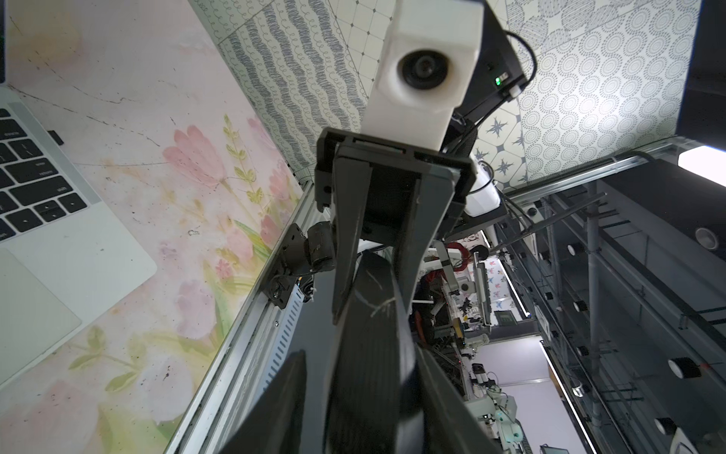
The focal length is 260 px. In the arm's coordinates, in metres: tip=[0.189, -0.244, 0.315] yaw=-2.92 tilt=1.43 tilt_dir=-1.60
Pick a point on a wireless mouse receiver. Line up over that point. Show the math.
Wireless mouse receiver: at (56, 136)
Spot straight below the gripper: (358, 365)
Gap right in the image ≈ -0.141 m
Gap up in the image ≈ 0.218 m
Image right, in the arm's axes = (cos(yaw), sin(yaw)) = (cos(-2.92), sin(-2.92)) = (-0.976, -0.220)
Image up, in the arm's axes = (-sin(yaw), cos(yaw)) = (0.220, -0.976)
Move = gap right × image right + gap up × image up = -0.141 × (-0.976, -0.220) + 0.218 × (0.220, -0.976) = (0.186, -0.182) m
Target = tip + move = (0.189, -0.244) + (0.186, -0.182) = (0.375, -0.426) m
Length of the move = √(0.186² + (-0.182)²) = 0.260 m
Lined up already (within 0.02 m)? 0.260 ≥ 0.02, so no
